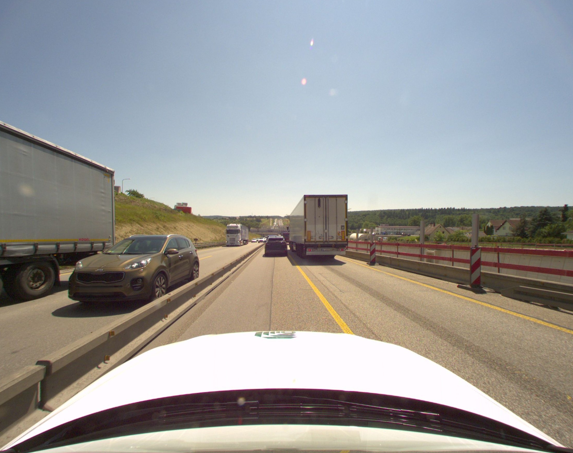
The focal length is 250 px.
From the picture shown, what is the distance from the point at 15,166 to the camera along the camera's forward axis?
5.44 meters

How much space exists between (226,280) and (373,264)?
317 inches

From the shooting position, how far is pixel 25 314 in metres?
4.69

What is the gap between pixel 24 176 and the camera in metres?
5.65

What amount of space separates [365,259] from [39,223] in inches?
580

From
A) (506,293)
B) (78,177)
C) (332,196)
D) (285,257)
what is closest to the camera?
(506,293)

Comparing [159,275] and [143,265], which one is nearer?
[143,265]

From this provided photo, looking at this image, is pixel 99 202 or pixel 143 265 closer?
pixel 143 265

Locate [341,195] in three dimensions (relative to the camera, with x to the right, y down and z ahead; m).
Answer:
(3.19, -1.73, 14.95)

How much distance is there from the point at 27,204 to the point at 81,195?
176 cm

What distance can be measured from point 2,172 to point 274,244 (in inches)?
590

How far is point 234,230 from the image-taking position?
1815 inches

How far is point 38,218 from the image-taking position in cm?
589

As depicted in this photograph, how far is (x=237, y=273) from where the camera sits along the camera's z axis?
1022 centimetres

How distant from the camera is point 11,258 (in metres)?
5.24

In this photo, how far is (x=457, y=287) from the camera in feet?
24.6

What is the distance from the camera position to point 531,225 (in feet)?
249

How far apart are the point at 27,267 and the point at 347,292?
26.0 ft

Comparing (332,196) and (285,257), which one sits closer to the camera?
(332,196)

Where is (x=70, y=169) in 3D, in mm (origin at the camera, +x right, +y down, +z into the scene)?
(-6284, -1647, 7028)

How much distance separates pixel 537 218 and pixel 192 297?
99814 mm

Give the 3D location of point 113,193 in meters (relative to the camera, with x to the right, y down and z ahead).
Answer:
(-6.37, -1.20, 8.96)

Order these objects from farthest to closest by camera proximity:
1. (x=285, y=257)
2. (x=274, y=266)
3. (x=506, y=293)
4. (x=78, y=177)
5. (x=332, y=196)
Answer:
(x=285, y=257) > (x=332, y=196) > (x=274, y=266) > (x=78, y=177) > (x=506, y=293)
